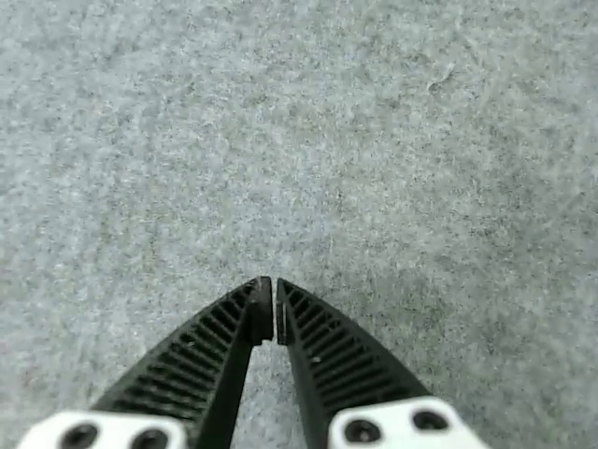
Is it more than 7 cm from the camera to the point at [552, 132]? Yes.
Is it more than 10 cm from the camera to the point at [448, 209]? Yes.
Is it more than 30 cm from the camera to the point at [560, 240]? No.
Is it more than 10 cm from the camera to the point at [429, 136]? Yes.
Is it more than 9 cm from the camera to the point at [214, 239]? Yes.
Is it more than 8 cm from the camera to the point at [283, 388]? Yes.
